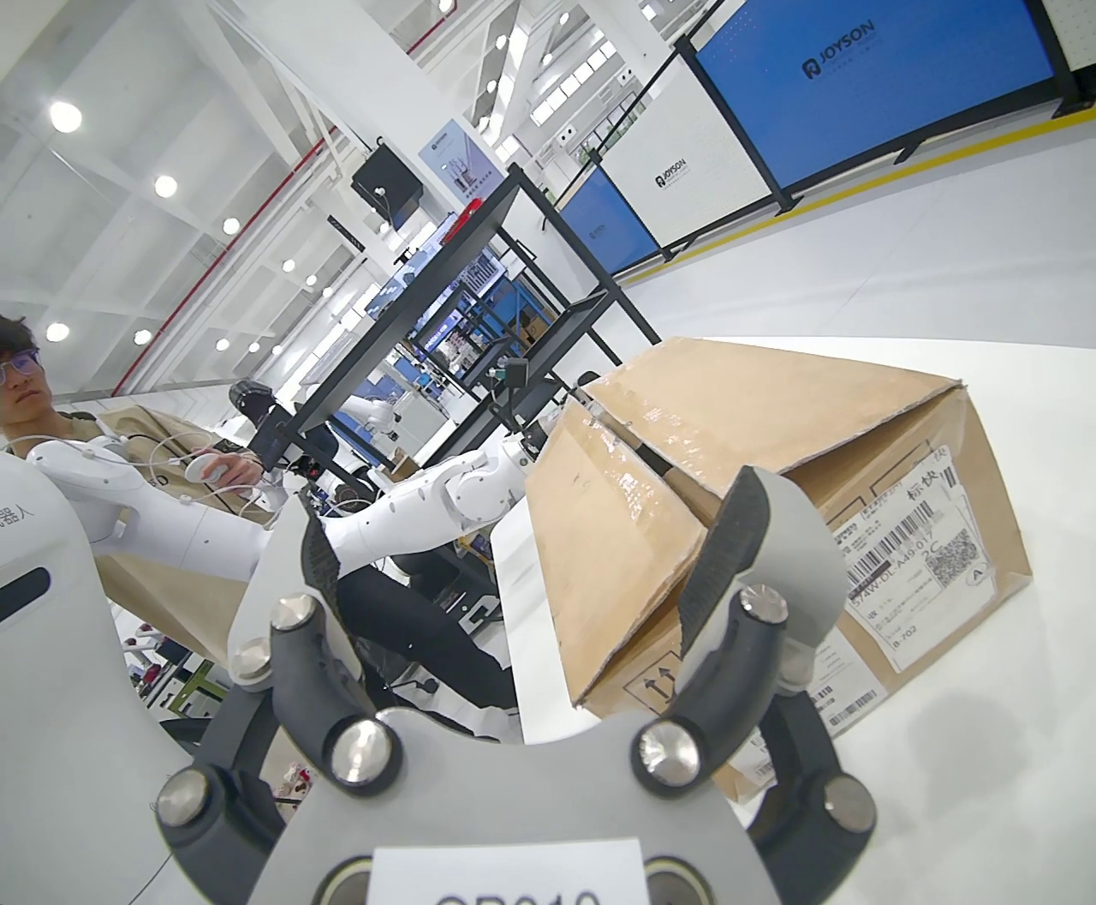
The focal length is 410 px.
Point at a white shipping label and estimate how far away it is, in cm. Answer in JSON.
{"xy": [914, 554], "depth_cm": 20.5}
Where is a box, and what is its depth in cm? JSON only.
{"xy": [892, 453], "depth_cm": 18.2}
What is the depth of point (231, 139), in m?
3.986
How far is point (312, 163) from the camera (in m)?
4.544
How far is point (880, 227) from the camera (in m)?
1.670
